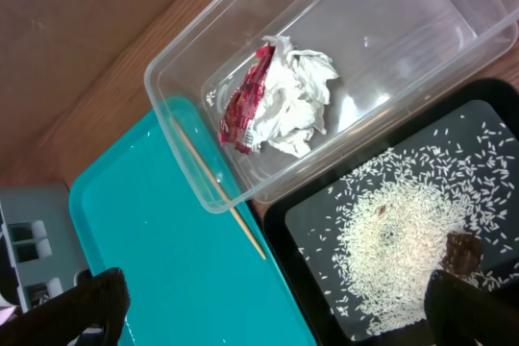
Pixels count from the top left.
<question>can u tell if the chopstick at (176,125) is left or right of gripper</question>
<answer>For the chopstick at (176,125), it's left.</answer>
<question>How far back from the lens is the chopstick at (176,125)?</question>
<answer>It's about 33.3 cm away.</answer>
